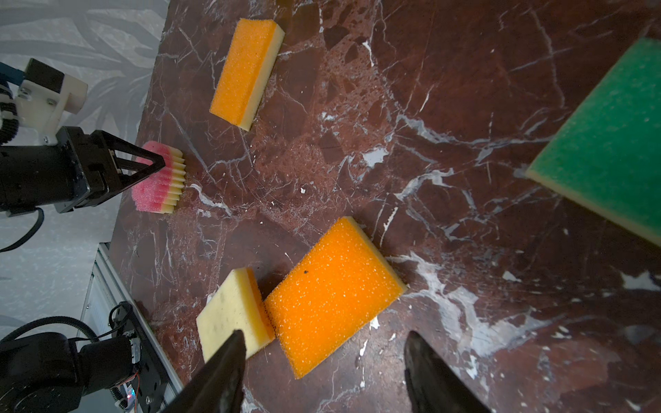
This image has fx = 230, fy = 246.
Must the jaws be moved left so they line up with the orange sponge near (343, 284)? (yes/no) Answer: no
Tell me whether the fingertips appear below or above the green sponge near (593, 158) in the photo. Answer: below
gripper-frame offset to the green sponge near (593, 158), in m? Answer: 0.131 m to the right, 0.058 m up, 0.050 m forward
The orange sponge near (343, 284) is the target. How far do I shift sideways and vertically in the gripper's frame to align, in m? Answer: 0.014 m to the right, 0.041 m down
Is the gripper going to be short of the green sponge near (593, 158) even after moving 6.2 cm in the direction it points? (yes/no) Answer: no
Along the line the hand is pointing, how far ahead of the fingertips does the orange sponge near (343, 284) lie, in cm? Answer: approximately 7.3 cm
